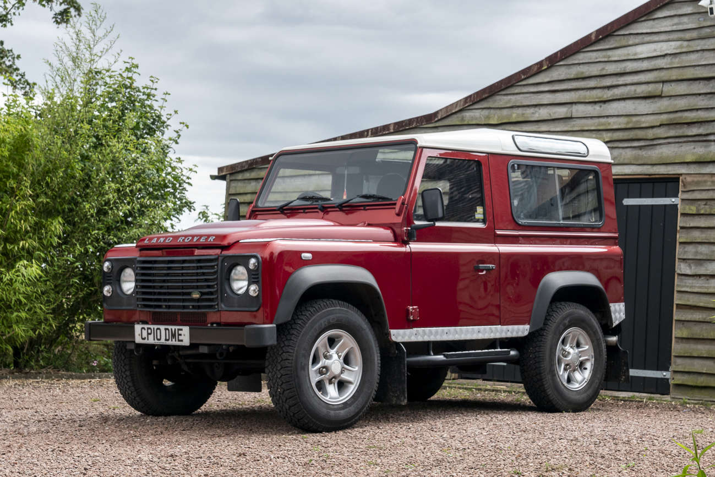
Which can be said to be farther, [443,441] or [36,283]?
[36,283]

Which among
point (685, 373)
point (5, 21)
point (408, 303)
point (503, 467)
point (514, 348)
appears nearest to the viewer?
point (503, 467)

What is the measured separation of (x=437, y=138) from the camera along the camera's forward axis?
6.86 m

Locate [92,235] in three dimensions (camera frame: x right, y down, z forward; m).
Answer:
(-3.39, -0.04, 10.95)

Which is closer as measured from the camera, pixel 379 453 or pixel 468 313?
pixel 379 453

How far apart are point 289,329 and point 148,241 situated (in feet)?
4.36

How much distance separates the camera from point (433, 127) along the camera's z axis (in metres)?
11.0

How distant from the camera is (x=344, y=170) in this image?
7.02m

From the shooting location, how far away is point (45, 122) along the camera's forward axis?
10.5 metres

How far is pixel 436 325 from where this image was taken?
6.58 metres

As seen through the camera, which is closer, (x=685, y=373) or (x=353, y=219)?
(x=353, y=219)

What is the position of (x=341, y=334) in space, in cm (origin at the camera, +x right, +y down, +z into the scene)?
(-11, 66, 589)

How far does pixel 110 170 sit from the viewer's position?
38.0 feet

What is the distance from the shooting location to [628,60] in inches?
380

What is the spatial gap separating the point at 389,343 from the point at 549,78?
16.7ft

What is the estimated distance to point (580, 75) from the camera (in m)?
9.98

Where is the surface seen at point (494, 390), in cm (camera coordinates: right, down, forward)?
(157, 174, 978)

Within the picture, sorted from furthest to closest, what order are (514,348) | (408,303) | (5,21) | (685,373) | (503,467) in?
(5,21)
(685,373)
(514,348)
(408,303)
(503,467)

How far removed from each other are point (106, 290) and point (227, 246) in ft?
4.36

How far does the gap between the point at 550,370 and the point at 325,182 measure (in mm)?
2491

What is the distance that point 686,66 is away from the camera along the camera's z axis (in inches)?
362

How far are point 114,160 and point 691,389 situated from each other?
7834 mm

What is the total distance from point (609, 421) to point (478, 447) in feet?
6.40
